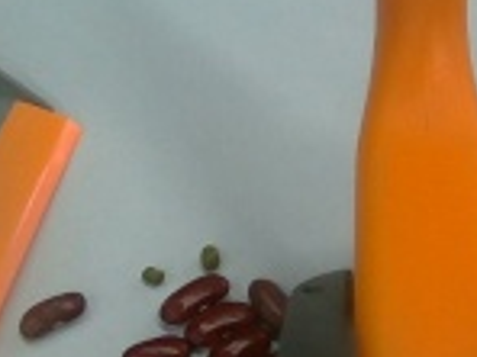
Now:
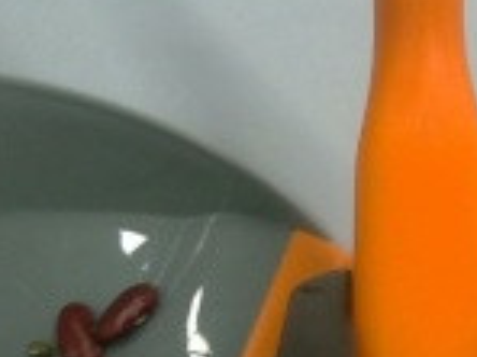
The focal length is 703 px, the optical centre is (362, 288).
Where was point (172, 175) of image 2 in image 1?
out of view
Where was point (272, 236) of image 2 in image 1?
[3, 112]
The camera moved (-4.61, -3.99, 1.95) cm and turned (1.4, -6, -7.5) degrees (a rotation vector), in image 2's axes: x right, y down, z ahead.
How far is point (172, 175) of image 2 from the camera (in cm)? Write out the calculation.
Match in image 1: out of view, so can't triangulate
Depth ~ 17.5 cm
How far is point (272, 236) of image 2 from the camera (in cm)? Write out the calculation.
Match in image 1: (3, 112)
Lens distortion: small
Without the rotation = (3, 112) rotated by (-1.4, 6, 7.5) degrees = (116, 99)
Parallax in x = 116 - 272 = -156 px
Pixels from centre = 116 - 362 = -246 px
Depth = (focal length * move right - pixels from centre * move ahead) / parallax = (703 * (-4.61) - (-246) * 1.95) / (-156) = (-3240.83 - (-479.7)) / (-156) = -2761.13 / (-156) = 17.7 cm
